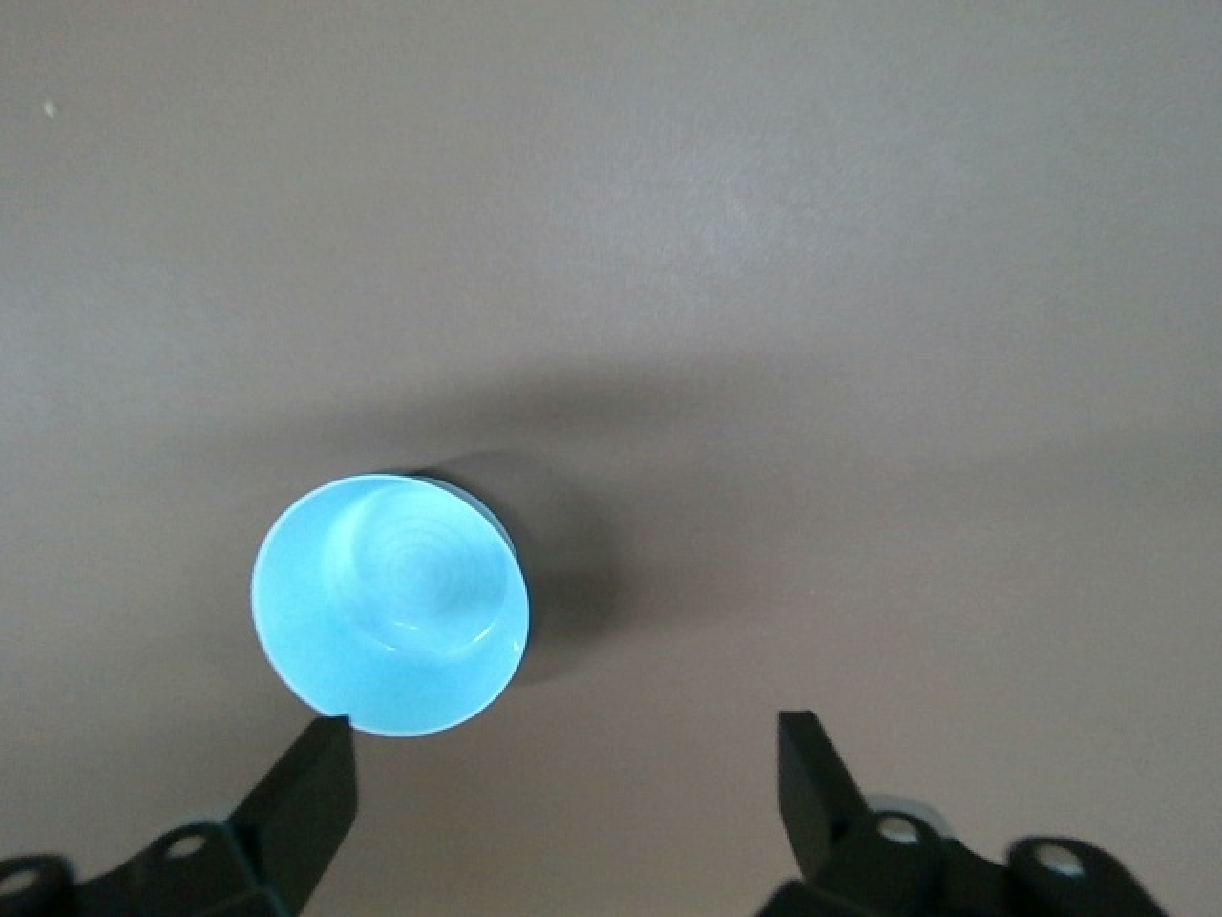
> Give me the width of the blue bowl at pixel column 388, row 587, please. [cm] Round it.
12 cm.
> Find the depth of the blue bowl at pixel column 388, row 587. [cm] Round it.
36 cm.
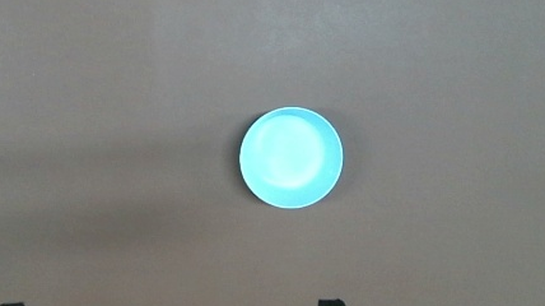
> Find the depth of the blue bowl at pixel column 292, row 153. [cm] Round it.
61 cm.
